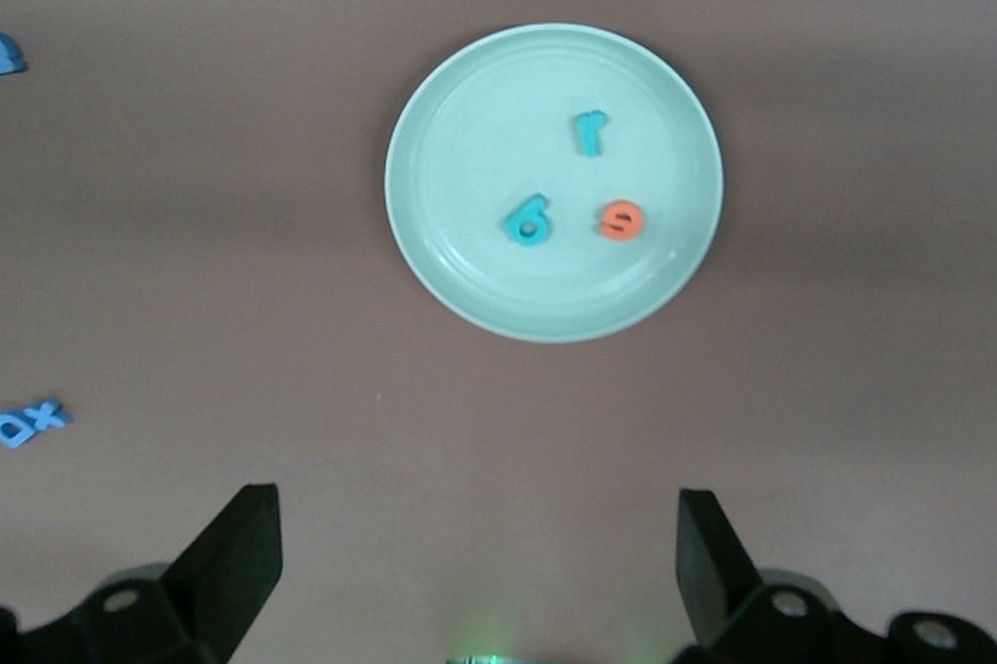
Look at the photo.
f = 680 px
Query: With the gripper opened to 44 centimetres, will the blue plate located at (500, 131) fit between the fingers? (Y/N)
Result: Y
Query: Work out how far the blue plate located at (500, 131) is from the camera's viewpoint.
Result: 40.4 centimetres
